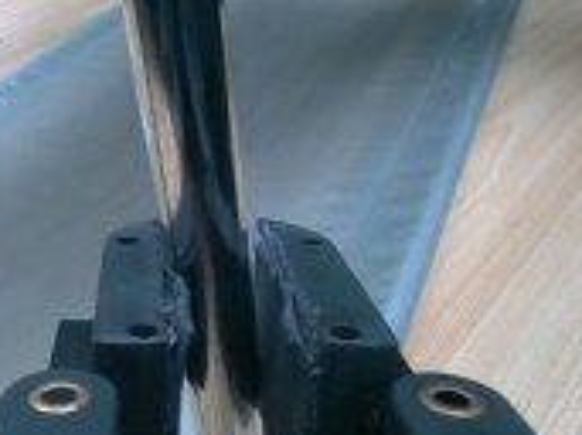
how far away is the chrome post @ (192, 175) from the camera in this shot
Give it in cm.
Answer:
Approx. 8.5 cm.
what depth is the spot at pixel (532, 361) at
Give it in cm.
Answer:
Approx. 22.8 cm.
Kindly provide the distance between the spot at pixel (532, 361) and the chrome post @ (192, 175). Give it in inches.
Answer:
Approx. 6.7 in.
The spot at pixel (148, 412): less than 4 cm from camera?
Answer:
No.
